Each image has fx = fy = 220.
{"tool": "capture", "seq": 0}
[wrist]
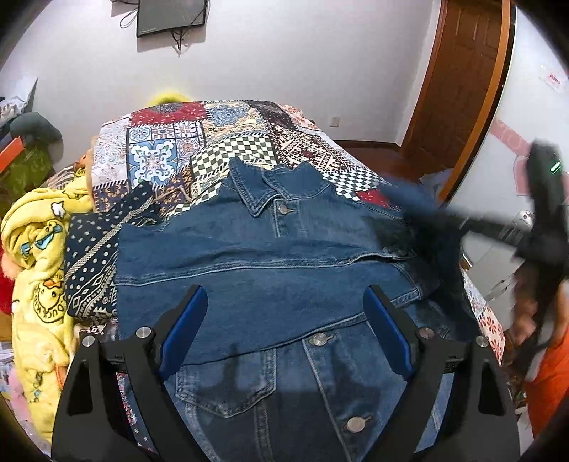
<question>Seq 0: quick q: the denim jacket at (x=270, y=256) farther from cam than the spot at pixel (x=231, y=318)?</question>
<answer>Yes.</answer>
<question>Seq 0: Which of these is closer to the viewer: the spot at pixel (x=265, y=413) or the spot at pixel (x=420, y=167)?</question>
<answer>spot at pixel (x=265, y=413)</answer>
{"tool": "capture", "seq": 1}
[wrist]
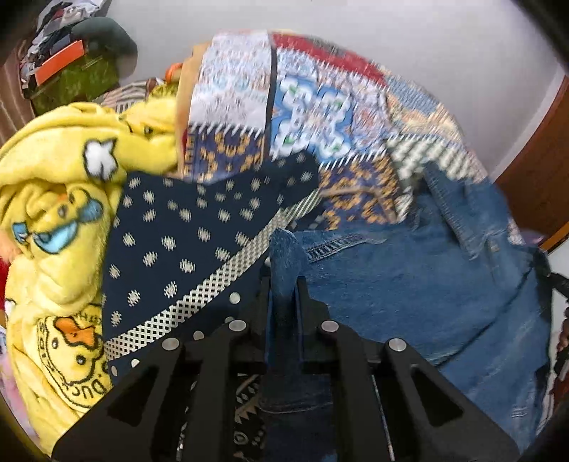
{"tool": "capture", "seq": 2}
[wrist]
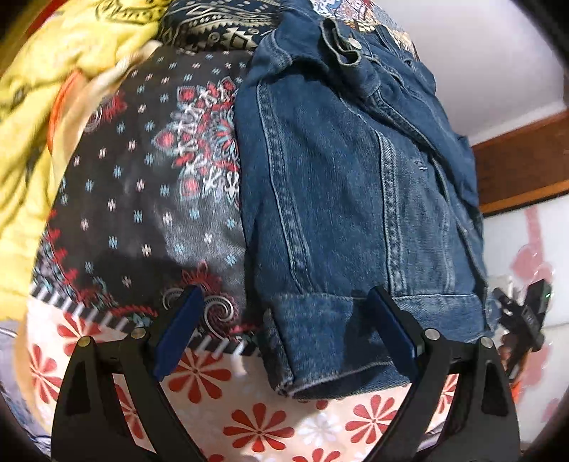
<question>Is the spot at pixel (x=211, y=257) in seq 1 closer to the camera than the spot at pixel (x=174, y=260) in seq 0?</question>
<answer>Yes.</answer>
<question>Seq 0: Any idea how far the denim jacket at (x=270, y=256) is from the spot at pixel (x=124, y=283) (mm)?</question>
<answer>195</answer>
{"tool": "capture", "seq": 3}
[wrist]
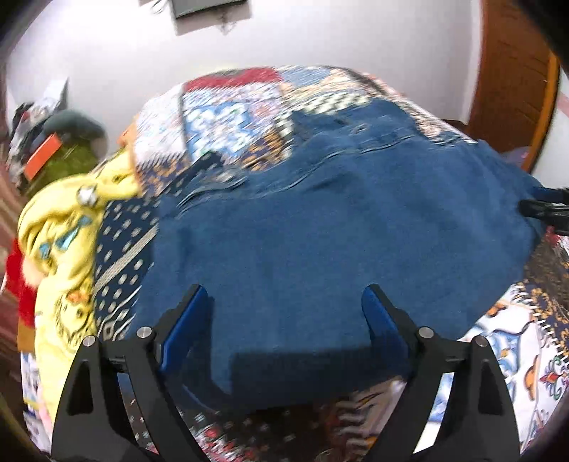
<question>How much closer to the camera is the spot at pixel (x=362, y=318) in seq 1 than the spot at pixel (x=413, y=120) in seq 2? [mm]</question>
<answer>69</answer>
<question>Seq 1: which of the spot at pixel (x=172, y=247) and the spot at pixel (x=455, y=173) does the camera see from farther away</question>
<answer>spot at pixel (x=455, y=173)</answer>
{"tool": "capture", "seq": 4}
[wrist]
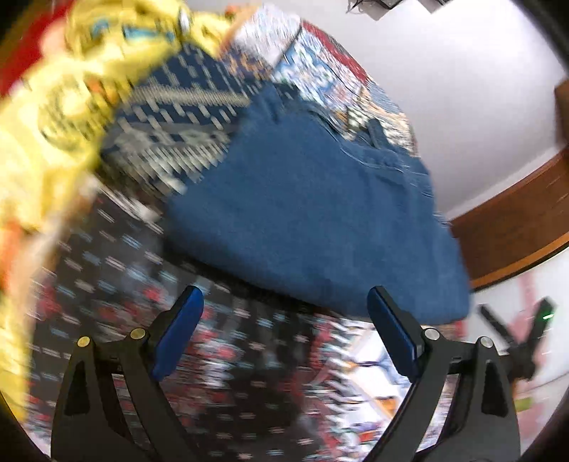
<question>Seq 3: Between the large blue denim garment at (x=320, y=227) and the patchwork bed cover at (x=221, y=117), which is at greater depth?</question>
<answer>patchwork bed cover</answer>
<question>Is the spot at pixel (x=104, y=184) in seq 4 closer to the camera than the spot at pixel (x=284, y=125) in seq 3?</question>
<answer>Yes.</answer>
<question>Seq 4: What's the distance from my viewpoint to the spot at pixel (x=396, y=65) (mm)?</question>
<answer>891</answer>
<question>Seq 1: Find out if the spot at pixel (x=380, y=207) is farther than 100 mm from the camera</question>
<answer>Yes.</answer>
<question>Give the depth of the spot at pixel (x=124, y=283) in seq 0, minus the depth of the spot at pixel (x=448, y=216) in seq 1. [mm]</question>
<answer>37</answer>
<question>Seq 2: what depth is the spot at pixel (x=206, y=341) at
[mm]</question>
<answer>113</answer>
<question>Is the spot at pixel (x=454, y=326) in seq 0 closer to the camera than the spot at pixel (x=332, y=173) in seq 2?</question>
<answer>No.</answer>
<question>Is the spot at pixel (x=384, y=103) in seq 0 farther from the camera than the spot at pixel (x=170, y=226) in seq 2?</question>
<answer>Yes.</answer>
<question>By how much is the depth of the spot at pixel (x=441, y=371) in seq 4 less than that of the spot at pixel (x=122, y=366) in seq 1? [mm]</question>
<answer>50</answer>
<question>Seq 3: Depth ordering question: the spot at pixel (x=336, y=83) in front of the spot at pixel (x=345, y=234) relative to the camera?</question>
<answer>No.</answer>
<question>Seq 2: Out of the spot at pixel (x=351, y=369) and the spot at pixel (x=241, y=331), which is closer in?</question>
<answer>spot at pixel (x=351, y=369)</answer>
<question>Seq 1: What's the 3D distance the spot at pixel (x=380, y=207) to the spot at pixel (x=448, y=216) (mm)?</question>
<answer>80</answer>
